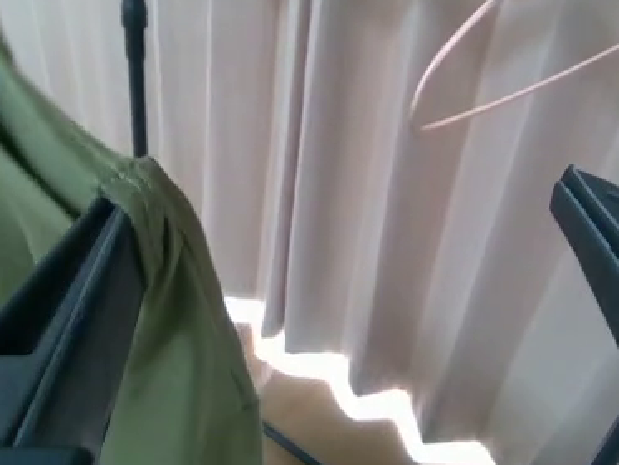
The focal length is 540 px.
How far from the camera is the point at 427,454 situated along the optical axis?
3.552 ft

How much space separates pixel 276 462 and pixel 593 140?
0.802 m

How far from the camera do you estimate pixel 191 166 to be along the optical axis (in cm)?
119.1

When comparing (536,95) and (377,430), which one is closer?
(536,95)

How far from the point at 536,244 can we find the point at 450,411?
45.8 centimetres

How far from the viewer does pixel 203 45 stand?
984mm

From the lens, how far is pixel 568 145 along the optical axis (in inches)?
28.64

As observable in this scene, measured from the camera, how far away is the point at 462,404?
1.103 meters

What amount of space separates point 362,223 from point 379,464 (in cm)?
46.8

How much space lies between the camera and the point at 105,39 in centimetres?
109.0

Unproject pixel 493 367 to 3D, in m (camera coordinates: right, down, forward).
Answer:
(0.344, 0.252, 1.012)

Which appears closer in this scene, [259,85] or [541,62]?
[541,62]

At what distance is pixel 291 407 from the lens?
114.7 cm

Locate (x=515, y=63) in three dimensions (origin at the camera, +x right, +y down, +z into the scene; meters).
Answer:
(0.275, -0.225, 0.708)

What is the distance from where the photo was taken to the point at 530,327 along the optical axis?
0.914 meters

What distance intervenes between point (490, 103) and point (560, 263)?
0.911 ft

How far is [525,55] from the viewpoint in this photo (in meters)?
0.697

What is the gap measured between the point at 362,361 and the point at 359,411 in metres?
0.103

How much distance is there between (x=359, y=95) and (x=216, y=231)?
0.503 metres

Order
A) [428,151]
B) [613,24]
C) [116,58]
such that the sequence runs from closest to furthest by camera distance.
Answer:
[613,24], [428,151], [116,58]

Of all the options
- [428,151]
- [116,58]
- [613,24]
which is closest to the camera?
[613,24]

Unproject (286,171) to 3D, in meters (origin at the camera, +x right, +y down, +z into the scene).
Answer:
(-0.044, -0.115, 1.028)

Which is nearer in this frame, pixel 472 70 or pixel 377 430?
pixel 472 70
